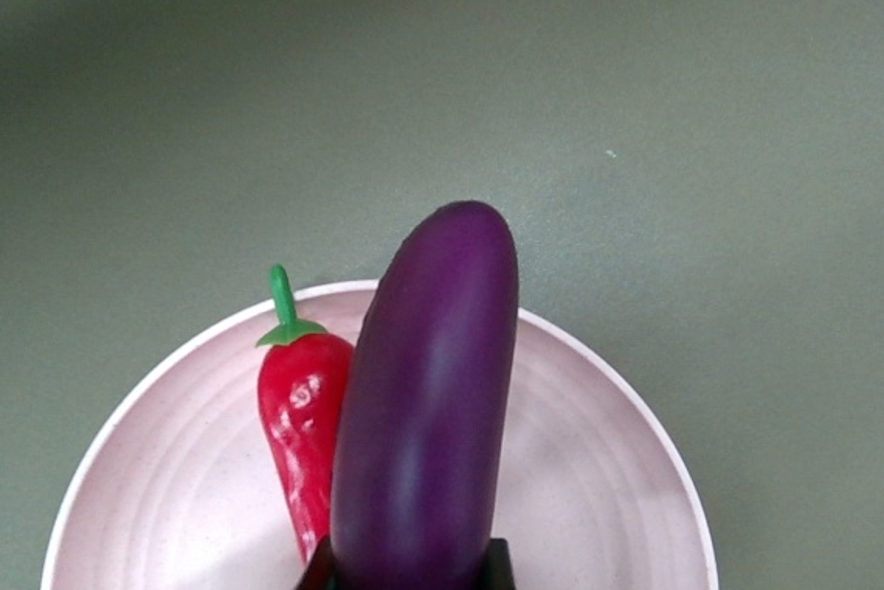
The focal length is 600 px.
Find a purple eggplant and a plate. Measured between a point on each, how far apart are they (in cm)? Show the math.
Purple eggplant: at (430, 379), depth ≈ 12.3 cm
Plate: at (174, 530), depth ≈ 19.0 cm
Offset across the image ≈ 9.8 cm
Depth offset = 19.0 - 12.3 = 6.7 cm
Total distance = sqrt(offset across the image^2 + depth offset^2) = sqrt(9.8^2 + 6.7^2) = 11.9 cm
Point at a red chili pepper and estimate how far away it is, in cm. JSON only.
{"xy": [306, 367], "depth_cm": 16.8}
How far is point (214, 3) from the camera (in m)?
0.202
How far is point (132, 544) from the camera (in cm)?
18.5
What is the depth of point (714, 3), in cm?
20.8
